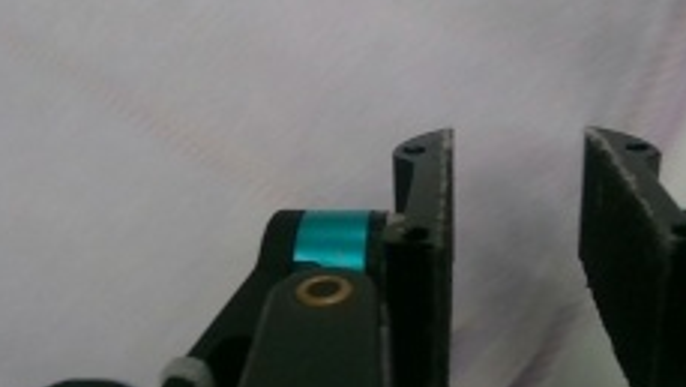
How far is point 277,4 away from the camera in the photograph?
0.551 ft

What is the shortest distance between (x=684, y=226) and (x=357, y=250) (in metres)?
0.038

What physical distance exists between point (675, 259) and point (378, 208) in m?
0.064

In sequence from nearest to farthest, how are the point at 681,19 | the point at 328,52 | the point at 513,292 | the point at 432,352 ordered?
the point at 432,352
the point at 513,292
the point at 681,19
the point at 328,52

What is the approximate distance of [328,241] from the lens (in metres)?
0.082

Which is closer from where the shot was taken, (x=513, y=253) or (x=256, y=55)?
(x=513, y=253)

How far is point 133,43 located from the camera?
17.4cm

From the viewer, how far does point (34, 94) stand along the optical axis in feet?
0.573

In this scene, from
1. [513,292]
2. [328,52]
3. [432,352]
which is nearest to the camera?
[432,352]

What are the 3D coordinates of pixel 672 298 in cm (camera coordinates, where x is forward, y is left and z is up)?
(6.6, -3.5, -1.1)

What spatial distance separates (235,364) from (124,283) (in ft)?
0.255

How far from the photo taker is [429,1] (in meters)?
0.156

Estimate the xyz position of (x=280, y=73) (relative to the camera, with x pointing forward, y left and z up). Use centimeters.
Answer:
(15.7, 1.4, 2.8)

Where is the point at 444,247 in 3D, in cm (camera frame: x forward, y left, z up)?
(7.6, -1.2, -0.6)

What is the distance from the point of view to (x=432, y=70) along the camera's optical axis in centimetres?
14.6

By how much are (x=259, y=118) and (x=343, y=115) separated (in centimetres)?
2.0

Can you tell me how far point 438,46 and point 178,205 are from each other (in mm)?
68

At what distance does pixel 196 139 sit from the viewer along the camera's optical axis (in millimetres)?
155

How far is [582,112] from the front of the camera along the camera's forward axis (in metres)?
0.131

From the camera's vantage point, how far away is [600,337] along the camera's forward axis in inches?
4.37

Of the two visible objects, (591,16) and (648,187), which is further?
(591,16)

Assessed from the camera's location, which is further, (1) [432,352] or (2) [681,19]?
(2) [681,19]
